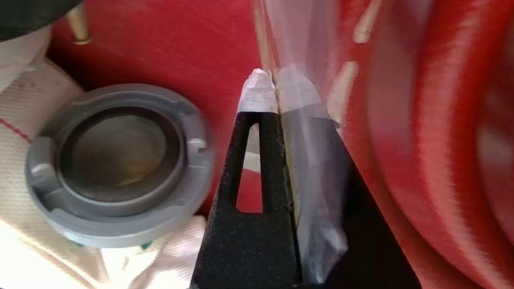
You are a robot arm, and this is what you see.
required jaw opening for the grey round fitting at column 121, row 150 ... 10.5 centimeters
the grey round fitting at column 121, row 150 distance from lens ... 25.7 centimeters
